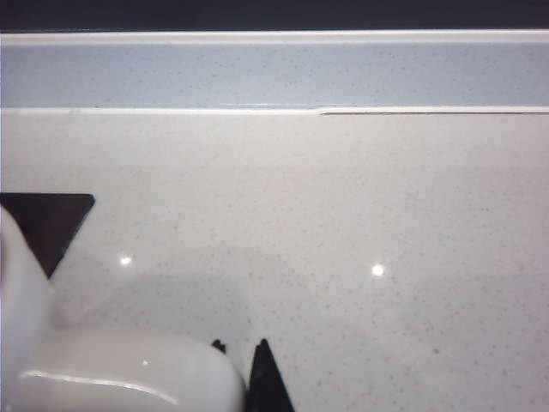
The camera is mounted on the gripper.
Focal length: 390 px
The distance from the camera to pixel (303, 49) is 27.1 cm.
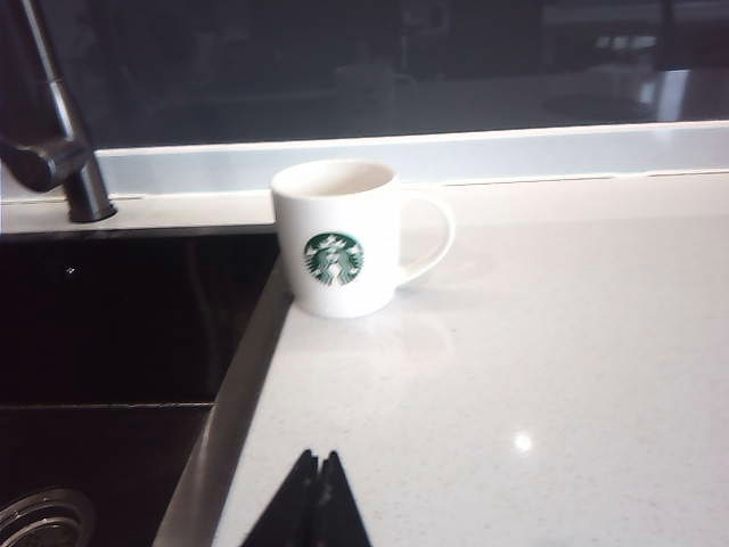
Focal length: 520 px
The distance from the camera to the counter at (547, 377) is 28.5 cm.
